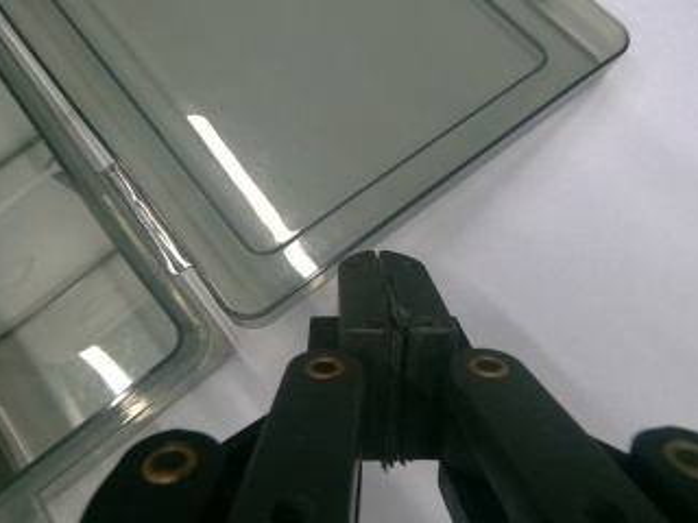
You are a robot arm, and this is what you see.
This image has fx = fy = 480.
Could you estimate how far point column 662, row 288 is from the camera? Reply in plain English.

Approximately 5.0 inches.

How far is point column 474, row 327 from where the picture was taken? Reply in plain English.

About 5.0 inches from the camera.

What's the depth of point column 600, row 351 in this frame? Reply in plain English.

That's 4.9 inches.

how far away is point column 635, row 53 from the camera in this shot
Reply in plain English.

Depth: 5.7 inches.

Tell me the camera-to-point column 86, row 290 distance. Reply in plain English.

5.2 inches.

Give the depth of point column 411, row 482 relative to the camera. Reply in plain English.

Around 4.6 inches.

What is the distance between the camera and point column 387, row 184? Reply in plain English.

That's 5.4 inches.

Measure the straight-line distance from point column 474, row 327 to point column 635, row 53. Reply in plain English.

approx 3.9 inches

